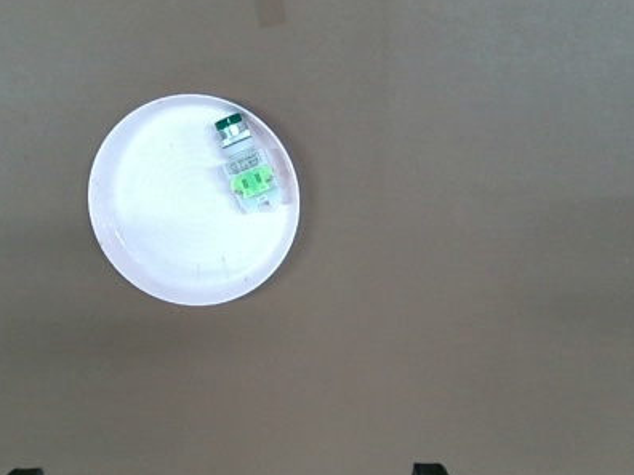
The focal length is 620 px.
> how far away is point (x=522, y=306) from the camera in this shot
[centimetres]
roughly 56.8 centimetres
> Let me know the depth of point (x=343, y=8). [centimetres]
roughly 51.9 centimetres
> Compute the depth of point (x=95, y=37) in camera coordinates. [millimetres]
roughly 520 millimetres
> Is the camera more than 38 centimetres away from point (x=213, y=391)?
yes
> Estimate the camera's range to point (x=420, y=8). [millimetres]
roughly 520 millimetres
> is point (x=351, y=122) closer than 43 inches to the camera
yes
